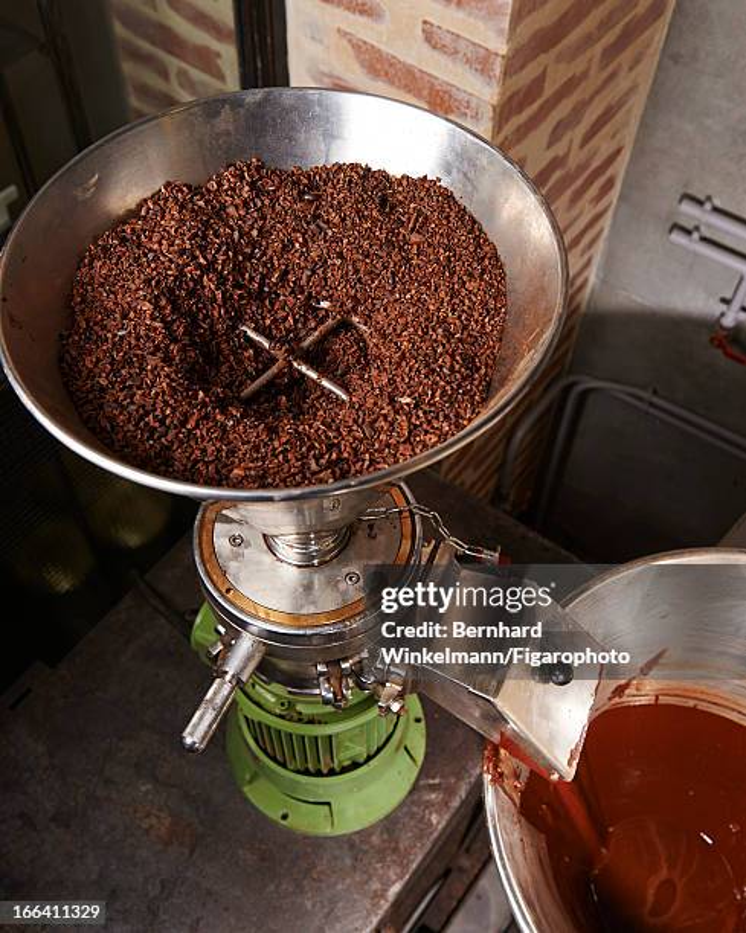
What depth does the camera see the metal stirring cross at? No need to be exact. Reply in plain English.
Maybe 1.04 meters.
Along the viewing direction, how far away is the green electric motor? No need to be exact. Reply in plain English.
1.41 meters from the camera.
Is the machine control lever further back in the scene than point (691, 258)? Answer yes or no.
No
If I drew a straight line from the green electric motor @ (318, 752) to the metal stirring cross @ (295, 359), how long would it be? No need to be exact. Reply in plain English.
Estimated: 0.52 meters.
What is the Euclidean distance between the machine control lever @ (223, 688) and the metal spout @ (510, 682)? No need to be exact. Reply in plain English.
approx 0.23 meters
Along the viewing direction, how far away is the metal spout? No need to be exact. Reply in plain English.
Somewhere near 1.10 meters.
the depth at point (145, 410)? No need to be exact. Reply in plain English.
Close to 0.99 meters.
Is point (324, 227) more than 2 meters from where the picture was taken? Answer yes or no.
No
